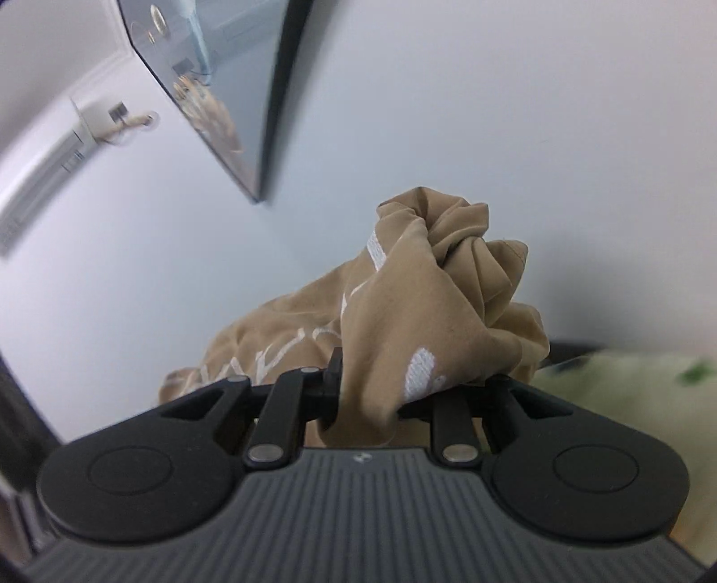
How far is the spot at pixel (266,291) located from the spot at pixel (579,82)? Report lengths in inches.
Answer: 51.8 in.
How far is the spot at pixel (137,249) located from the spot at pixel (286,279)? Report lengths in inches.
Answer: 26.8 in.
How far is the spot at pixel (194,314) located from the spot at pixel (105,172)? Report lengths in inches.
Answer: 31.5 in.
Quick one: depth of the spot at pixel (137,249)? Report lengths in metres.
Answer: 1.182 m.
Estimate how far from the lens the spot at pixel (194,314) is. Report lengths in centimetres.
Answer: 125.5 cm.
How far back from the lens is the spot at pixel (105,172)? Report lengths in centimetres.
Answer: 112.1 cm.
